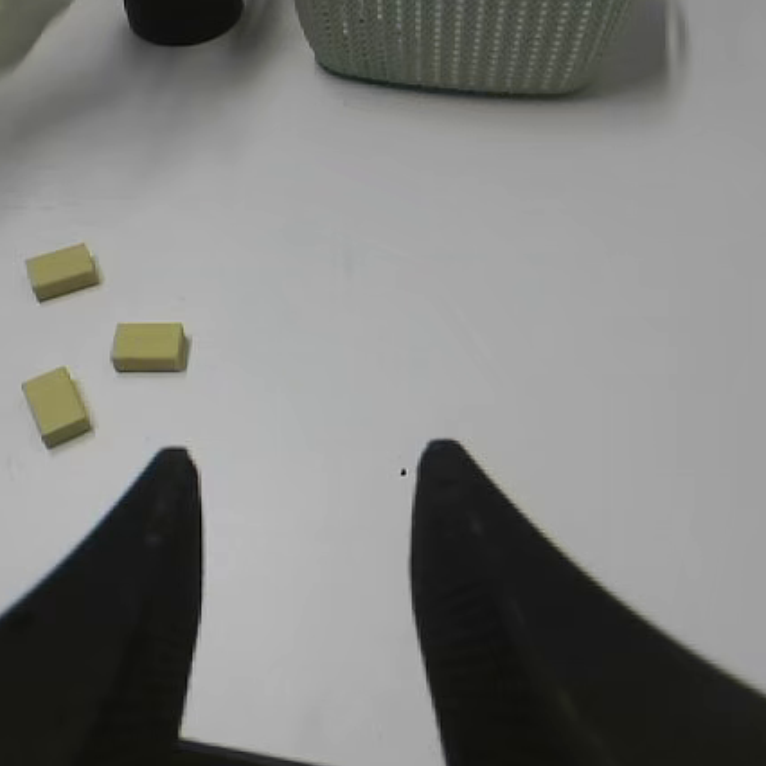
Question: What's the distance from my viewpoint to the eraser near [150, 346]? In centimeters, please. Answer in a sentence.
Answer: Along the camera's viewing axis, the eraser near [150, 346] is 40 cm out.

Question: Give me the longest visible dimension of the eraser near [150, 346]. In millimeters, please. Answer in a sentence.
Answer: The longest side of the eraser near [150, 346] is approximately 34 mm.

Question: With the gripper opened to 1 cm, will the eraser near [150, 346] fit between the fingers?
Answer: Nope

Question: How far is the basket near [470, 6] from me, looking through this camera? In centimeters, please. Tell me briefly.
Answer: The basket near [470, 6] sits 45 cm from the camera.

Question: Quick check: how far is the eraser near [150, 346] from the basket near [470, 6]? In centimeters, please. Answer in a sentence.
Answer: The distance of the eraser near [150, 346] from the basket near [470, 6] is about 24 cm.

